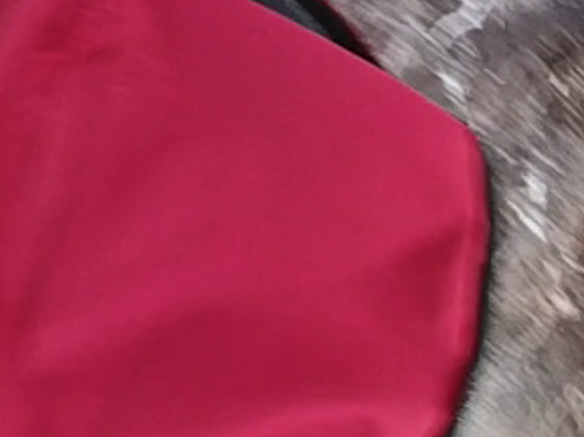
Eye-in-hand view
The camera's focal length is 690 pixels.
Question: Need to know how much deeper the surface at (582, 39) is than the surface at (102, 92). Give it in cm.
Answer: approximately 21.5 cm

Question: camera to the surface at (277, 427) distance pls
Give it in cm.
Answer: approximately 26.7 cm

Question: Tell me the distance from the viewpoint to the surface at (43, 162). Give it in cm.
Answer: approximately 28.2 cm

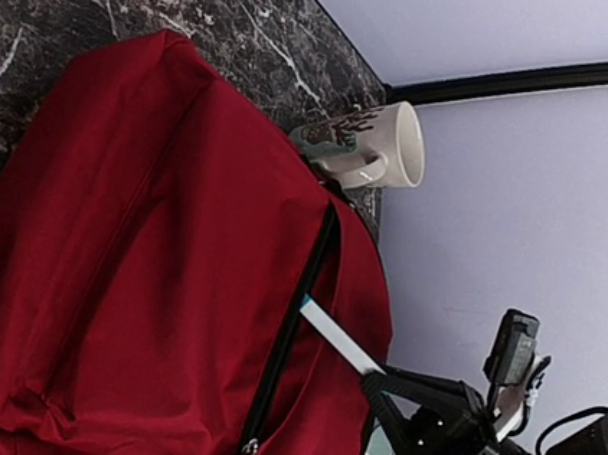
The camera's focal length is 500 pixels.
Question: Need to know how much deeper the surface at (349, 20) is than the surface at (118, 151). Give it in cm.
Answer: approximately 45.0 cm

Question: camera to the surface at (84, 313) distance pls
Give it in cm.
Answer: approximately 25.2 cm

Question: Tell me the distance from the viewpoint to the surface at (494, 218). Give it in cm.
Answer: approximately 78.4 cm

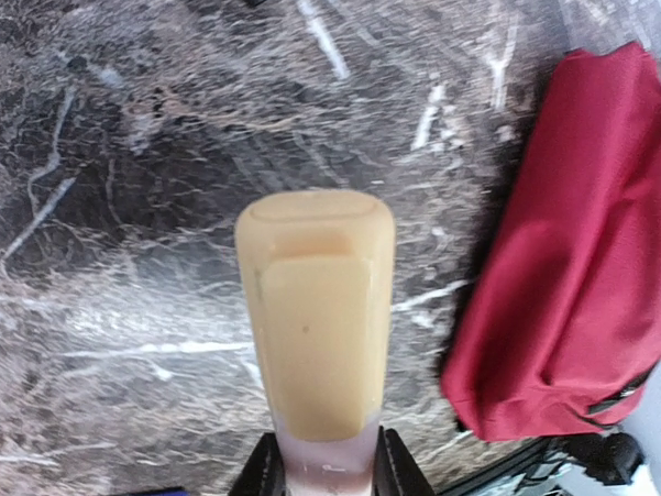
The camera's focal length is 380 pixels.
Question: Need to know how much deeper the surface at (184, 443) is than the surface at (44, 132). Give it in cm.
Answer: approximately 6.5 cm

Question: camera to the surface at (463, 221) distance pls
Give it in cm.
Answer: approximately 22.1 cm

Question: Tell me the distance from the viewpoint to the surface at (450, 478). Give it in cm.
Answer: approximately 33.5 cm

